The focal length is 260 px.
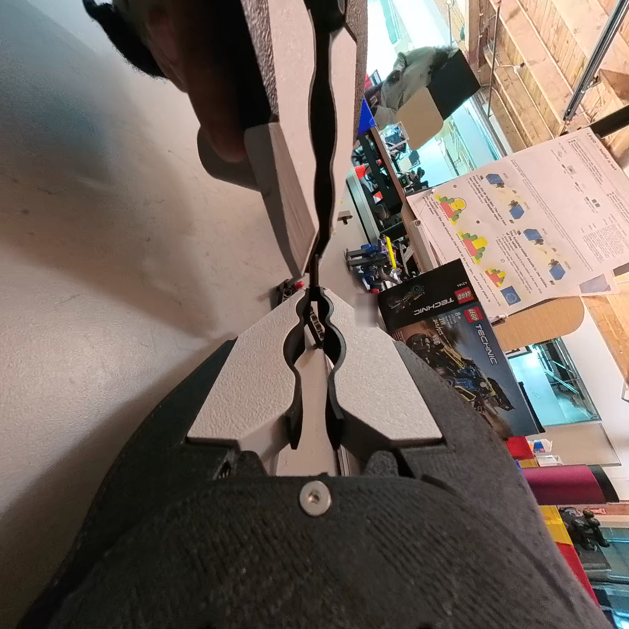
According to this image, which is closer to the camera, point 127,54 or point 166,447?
point 166,447

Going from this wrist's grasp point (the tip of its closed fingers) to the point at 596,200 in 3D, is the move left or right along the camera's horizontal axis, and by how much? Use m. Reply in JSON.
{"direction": "right", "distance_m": 0.546}

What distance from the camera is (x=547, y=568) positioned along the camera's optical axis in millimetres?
45

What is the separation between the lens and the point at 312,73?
97 mm

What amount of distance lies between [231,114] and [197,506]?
117 millimetres

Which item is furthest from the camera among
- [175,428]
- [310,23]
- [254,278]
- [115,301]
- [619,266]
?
[619,266]

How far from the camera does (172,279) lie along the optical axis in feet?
0.458

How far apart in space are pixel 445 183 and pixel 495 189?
3.75 inches

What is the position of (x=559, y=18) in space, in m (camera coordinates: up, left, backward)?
(4.345, -3.600, -3.874)

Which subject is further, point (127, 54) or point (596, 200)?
point (596, 200)

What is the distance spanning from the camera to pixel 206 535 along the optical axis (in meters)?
0.045

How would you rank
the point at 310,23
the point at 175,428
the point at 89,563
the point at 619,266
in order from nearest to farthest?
1. the point at 89,563
2. the point at 175,428
3. the point at 310,23
4. the point at 619,266

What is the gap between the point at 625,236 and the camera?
495 mm

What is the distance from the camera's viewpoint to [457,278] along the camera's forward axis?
1.272 ft

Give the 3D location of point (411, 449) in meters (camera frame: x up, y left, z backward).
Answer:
(-0.032, -0.023, -0.062)

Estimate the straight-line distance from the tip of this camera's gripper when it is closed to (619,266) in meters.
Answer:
0.656

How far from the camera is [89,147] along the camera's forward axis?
5.02 inches

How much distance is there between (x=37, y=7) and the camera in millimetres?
131

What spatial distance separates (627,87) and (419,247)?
5039 millimetres

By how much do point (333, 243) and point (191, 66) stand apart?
30.3 centimetres

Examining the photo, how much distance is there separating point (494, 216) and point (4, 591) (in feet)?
2.164

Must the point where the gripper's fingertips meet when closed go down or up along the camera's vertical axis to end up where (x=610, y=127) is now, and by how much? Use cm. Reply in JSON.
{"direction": "up", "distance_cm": 47.1}

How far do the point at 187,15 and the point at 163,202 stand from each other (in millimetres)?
91

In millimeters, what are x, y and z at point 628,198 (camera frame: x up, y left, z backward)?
(228, -616, -517)

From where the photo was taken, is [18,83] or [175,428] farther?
[18,83]

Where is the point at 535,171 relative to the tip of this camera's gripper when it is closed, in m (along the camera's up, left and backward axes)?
(0.268, -0.436, -0.368)

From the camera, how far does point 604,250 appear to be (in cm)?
48.4
